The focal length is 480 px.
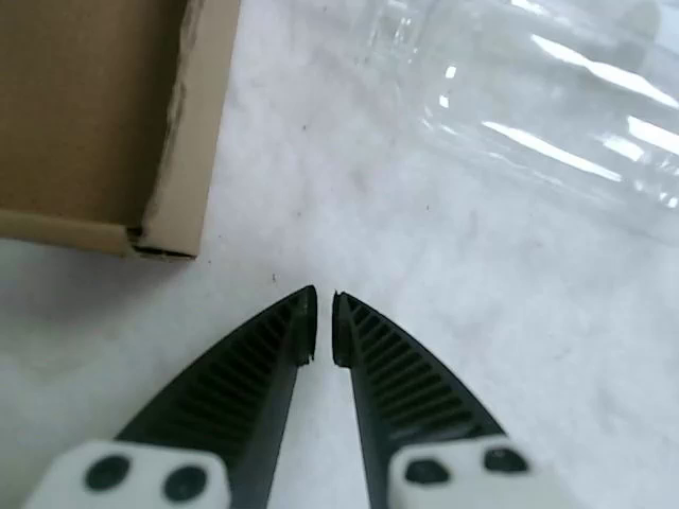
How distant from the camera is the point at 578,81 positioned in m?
0.18

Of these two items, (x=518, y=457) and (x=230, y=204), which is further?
(x=230, y=204)

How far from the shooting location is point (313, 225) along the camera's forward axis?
170mm

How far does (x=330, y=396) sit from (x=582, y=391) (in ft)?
0.31

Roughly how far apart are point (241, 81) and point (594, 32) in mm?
131

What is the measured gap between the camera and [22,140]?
147 millimetres

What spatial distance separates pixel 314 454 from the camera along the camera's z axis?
0.16 meters

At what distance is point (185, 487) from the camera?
71 mm

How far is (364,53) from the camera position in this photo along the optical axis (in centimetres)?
17.4

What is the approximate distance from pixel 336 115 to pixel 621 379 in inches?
5.65

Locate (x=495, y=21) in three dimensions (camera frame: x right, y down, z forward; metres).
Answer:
(0.053, -0.084, 0.173)

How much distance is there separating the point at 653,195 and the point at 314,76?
0.437 ft

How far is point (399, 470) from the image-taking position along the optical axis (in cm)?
7.5

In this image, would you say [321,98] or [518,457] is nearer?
[518,457]

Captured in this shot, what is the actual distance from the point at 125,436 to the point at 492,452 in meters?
0.06

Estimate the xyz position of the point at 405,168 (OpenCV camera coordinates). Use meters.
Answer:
(0.021, -0.032, 0.174)

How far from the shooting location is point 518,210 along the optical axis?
17.7cm

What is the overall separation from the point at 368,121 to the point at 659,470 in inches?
6.70

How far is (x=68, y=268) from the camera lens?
161mm

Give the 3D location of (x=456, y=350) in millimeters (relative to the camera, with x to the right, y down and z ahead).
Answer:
(39, 35, 173)

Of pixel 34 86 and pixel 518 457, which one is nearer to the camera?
pixel 518 457
